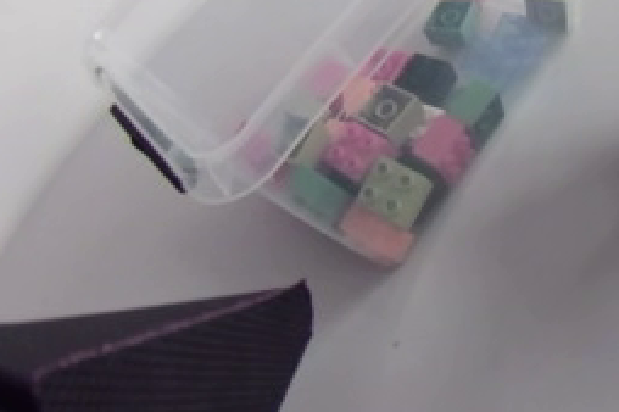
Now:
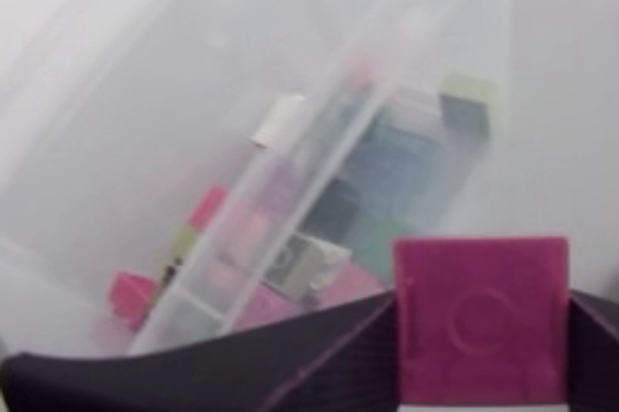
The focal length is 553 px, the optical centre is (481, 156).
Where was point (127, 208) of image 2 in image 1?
[259, 72]
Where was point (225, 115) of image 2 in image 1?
[345, 7]
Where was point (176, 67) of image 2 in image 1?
out of view
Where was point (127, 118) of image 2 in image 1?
out of view
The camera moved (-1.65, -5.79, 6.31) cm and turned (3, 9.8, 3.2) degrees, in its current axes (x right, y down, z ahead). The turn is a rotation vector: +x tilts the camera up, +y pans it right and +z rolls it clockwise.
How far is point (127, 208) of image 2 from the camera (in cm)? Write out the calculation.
Match in image 1: (259, 72)
Lens distortion: too large to triangulate
Estimated depth ≈ 26.1 cm
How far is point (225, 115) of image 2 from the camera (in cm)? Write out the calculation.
Match in image 1: (345, 7)
Lens distortion: too large to triangulate
Estimated depth ≈ 31.2 cm
